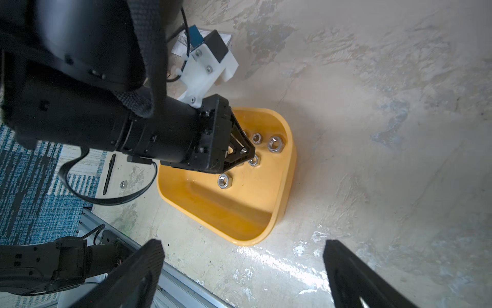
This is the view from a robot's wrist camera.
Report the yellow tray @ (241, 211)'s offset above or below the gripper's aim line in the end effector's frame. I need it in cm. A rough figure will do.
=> Down by 12 cm.
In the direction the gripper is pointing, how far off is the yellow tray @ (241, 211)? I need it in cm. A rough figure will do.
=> Around 16 cm.
